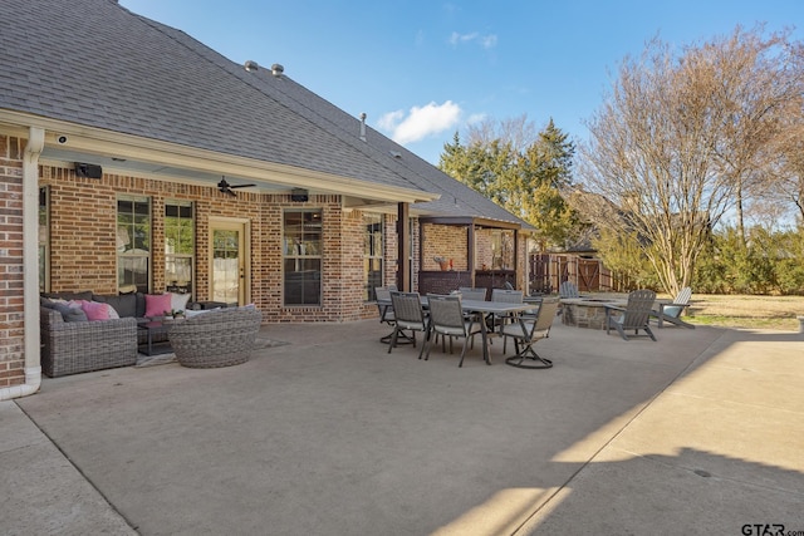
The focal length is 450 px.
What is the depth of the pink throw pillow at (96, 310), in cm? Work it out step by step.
Edges: (82, 310), (108, 310)
Real size ~ 35.2 cm
Apparent size = 108 - 82 = 26 px
Depth = focal length * real size / apparent size = 450 * 35.2 / 26 = 609.2 cm
